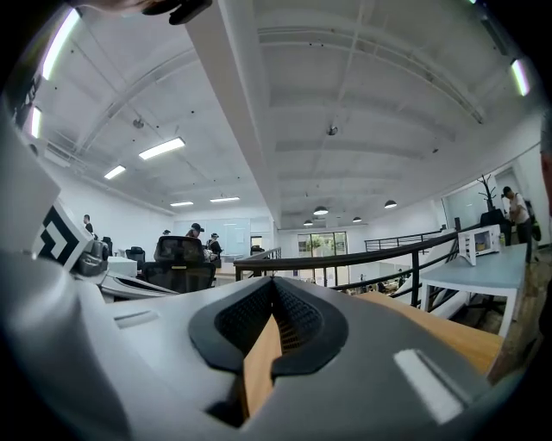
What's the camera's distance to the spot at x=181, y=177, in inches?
about 165.6 inches
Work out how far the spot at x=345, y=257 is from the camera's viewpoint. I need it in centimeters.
about 89.2 centimeters
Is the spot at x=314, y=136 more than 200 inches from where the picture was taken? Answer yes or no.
no
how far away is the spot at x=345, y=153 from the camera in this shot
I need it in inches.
about 133.2 inches
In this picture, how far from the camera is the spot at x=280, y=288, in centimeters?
about 9.4 centimeters
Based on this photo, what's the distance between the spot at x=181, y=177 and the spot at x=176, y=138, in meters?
about 3.103 meters
